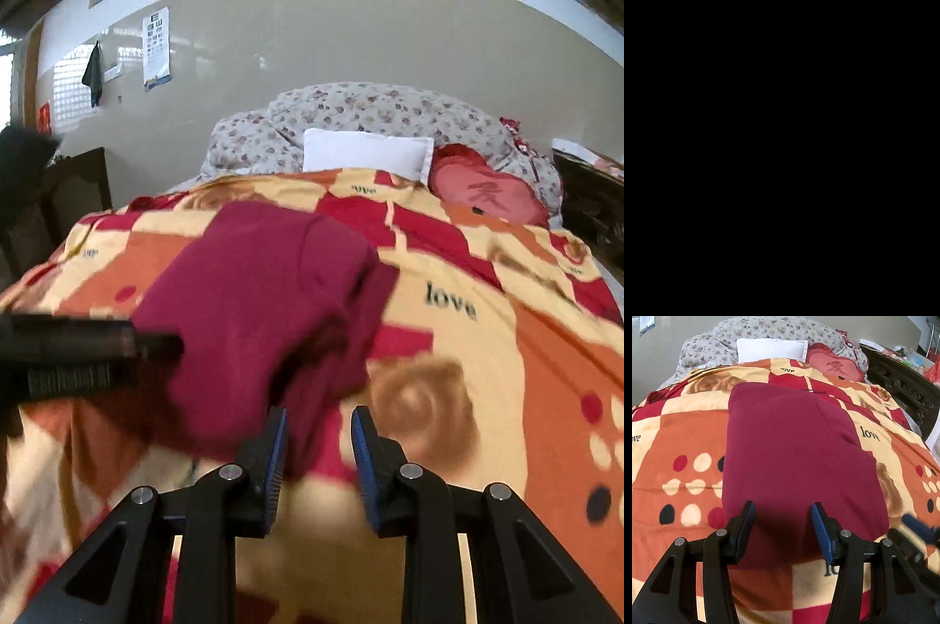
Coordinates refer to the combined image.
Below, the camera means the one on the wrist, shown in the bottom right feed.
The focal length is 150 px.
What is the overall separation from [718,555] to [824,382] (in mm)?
579

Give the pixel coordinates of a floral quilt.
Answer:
(775, 330)

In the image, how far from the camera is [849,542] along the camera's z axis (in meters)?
0.067

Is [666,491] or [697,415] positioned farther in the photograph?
[697,415]

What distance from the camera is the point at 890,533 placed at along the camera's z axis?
11.7 cm

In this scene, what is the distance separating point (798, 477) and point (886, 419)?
37.0 centimetres

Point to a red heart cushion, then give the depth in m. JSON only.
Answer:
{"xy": [836, 367], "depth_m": 0.680}

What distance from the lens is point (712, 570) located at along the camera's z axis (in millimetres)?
46

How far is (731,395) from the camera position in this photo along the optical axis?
21.7cm

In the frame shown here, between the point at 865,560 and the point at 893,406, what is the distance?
29.23 inches

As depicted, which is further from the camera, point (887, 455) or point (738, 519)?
point (887, 455)

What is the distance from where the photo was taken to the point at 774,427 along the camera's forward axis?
0.168 m

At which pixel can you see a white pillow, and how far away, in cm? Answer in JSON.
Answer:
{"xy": [771, 348], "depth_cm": 59.7}

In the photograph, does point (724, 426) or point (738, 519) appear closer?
point (738, 519)

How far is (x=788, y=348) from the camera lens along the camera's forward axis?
614mm

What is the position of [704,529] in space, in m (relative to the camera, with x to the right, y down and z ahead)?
(-0.098, 0.071, 0.145)

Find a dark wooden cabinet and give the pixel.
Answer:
(903, 387)

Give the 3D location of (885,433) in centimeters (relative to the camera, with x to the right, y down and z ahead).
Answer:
(24.5, -8.9, 29.0)

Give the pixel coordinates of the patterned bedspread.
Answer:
(654,458)

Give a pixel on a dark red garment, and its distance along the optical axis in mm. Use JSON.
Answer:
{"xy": [797, 463], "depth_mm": 147}

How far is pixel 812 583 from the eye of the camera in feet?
0.407

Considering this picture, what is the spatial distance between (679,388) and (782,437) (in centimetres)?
39.3

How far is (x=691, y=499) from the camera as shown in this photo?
6.42 inches
